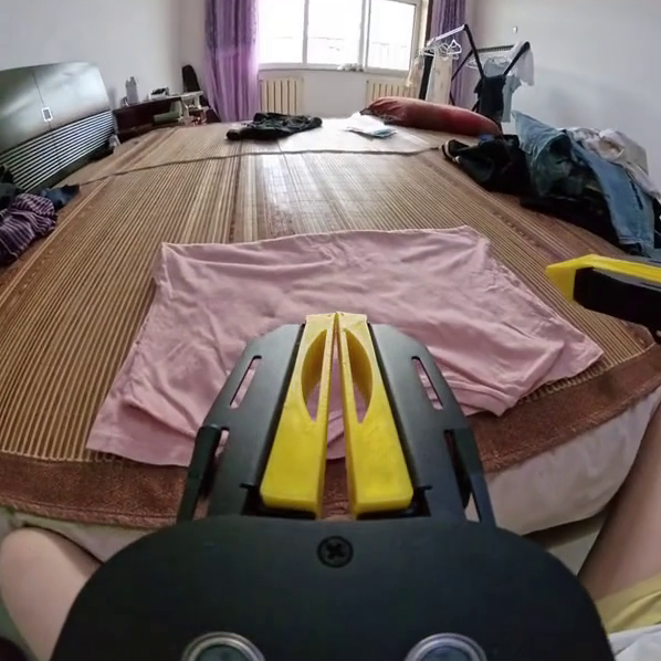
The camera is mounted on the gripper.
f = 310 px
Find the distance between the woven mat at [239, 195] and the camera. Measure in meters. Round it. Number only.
1.25
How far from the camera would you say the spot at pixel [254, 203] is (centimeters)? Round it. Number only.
118
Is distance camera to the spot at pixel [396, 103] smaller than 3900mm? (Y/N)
Y
